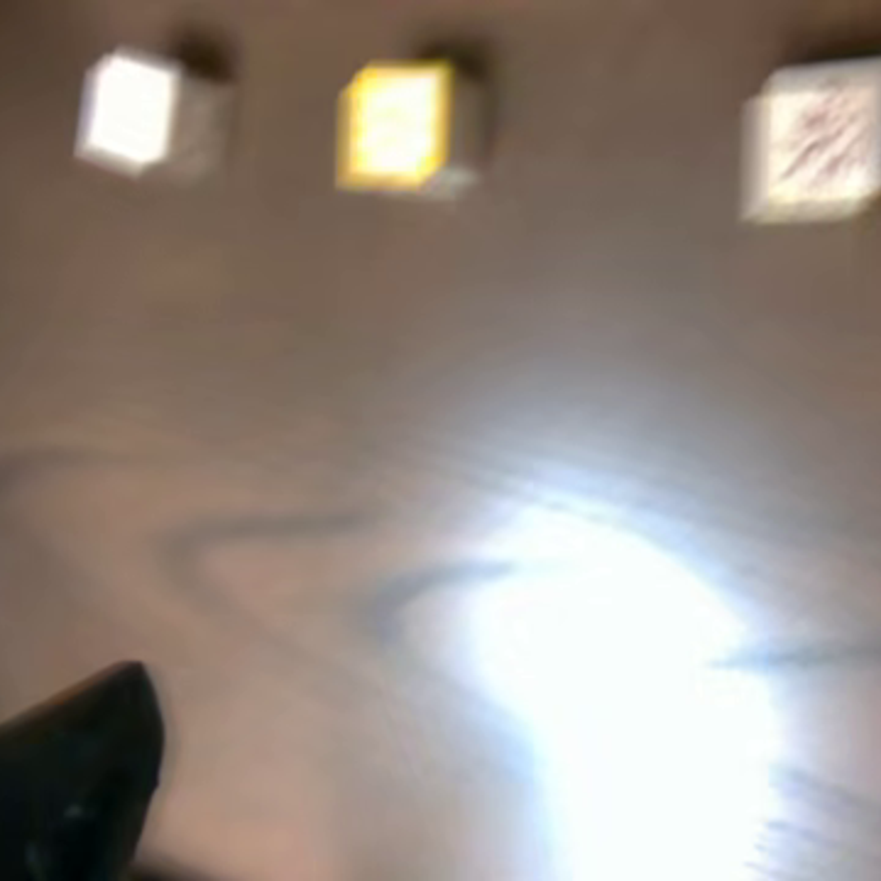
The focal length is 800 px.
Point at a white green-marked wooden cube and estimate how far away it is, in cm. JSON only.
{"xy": [155, 111], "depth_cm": 25.9}
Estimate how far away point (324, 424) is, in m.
0.297
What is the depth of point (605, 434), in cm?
26.2
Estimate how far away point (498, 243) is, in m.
0.262
